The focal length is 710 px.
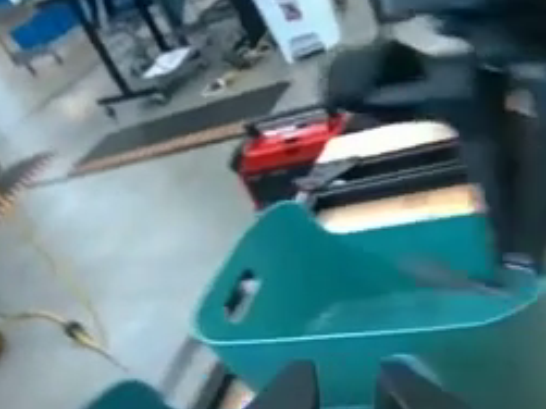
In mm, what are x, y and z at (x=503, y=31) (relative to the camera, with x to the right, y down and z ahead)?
(85, -63, 265)

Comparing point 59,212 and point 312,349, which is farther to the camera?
point 59,212

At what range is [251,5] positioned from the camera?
14.905 feet

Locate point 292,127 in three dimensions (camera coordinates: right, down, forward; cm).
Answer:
(6.5, -24.9, 234.7)

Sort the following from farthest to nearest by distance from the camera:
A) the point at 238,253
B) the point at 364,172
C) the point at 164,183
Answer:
the point at 164,183 > the point at 364,172 > the point at 238,253

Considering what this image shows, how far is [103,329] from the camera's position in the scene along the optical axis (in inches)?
104.02

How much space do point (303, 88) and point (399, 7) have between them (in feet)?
11.67

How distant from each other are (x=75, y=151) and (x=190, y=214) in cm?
183.4

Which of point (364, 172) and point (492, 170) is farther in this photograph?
point (364, 172)

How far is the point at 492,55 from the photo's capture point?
27.4 cm

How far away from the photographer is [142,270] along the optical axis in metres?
2.90

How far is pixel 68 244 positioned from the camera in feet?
11.40

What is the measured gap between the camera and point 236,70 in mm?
4553

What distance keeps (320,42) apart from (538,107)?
12.565ft

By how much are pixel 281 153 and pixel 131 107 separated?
2.87m

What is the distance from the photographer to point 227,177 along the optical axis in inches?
130.09

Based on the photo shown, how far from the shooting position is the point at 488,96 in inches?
11.40

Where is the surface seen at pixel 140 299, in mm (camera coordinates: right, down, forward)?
(-514, 370, 2720)

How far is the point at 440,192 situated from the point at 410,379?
0.68 meters

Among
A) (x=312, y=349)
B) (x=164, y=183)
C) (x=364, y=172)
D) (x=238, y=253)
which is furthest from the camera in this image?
(x=164, y=183)

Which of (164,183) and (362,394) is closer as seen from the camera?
(362,394)

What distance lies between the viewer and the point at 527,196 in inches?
11.18

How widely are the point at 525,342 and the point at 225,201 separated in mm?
2731
